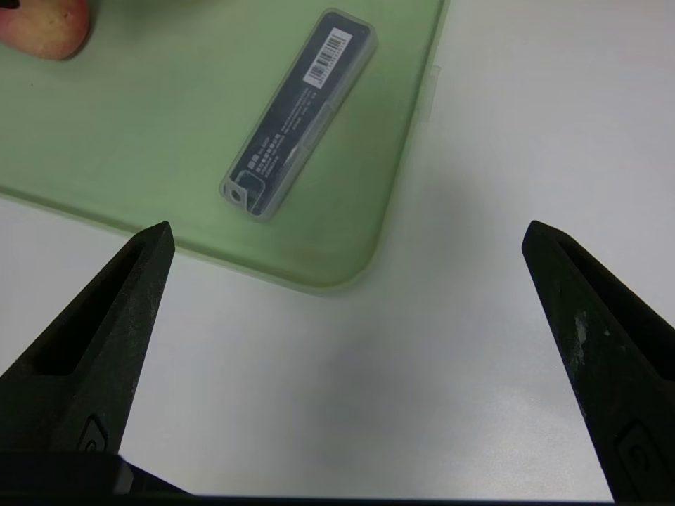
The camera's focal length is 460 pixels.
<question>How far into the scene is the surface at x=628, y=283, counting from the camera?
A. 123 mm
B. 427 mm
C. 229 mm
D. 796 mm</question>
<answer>C</answer>
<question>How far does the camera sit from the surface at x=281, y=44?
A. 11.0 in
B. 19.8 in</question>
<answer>A</answer>
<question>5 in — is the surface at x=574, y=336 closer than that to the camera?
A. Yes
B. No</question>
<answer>A</answer>
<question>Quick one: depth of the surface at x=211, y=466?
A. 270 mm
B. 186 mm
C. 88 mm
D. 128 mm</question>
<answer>A</answer>
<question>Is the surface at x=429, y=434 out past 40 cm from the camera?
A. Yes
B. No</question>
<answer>B</answer>
